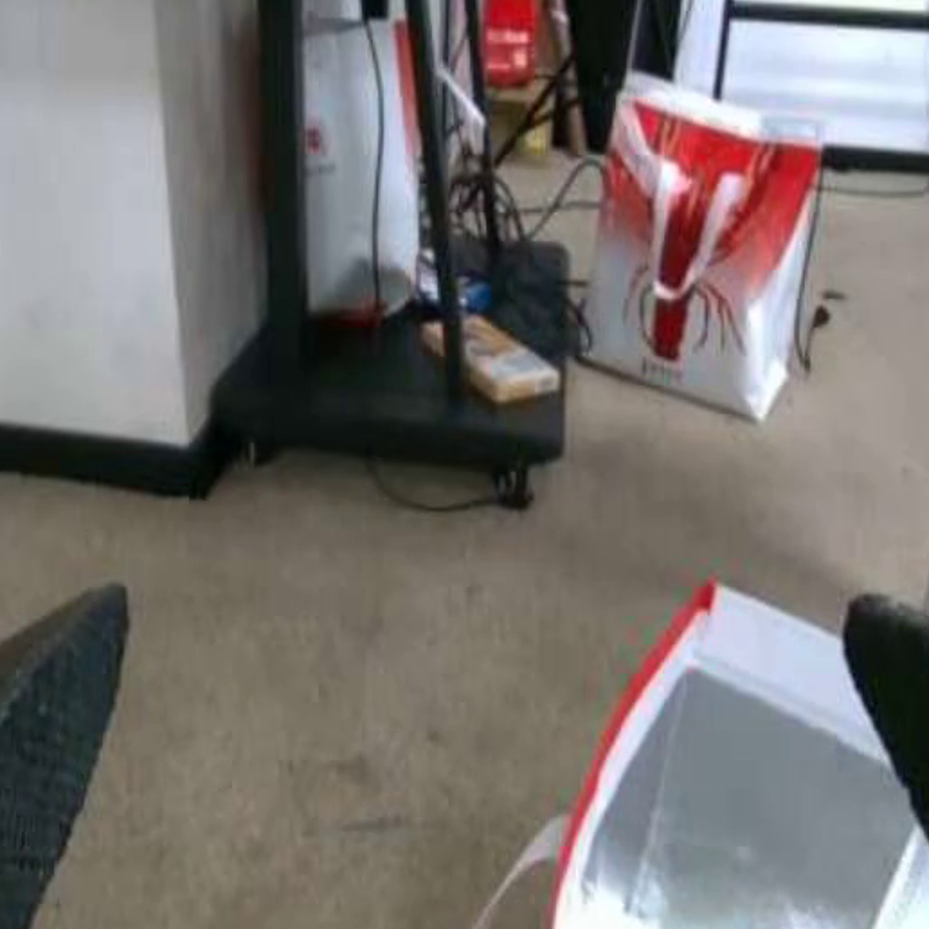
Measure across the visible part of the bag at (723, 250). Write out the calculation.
Real size: about 27.5 cm
Edges: (598, 231), (801, 262)
Apparent size = sqrt((801 - 598)^2 + (262 - 231)^2) = 205 px
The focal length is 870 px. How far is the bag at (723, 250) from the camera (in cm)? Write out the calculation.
Depth = focal length * real size / apparent size = 870 * 27.5 / 205 = 116.7 cm
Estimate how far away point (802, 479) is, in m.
1.10
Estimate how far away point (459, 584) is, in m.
0.89
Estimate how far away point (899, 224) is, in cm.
212.7
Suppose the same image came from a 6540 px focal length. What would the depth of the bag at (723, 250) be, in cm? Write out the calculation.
Depth = focal length * real size / apparent size = 6540 * 27.5 / 205 = 877.3 cm
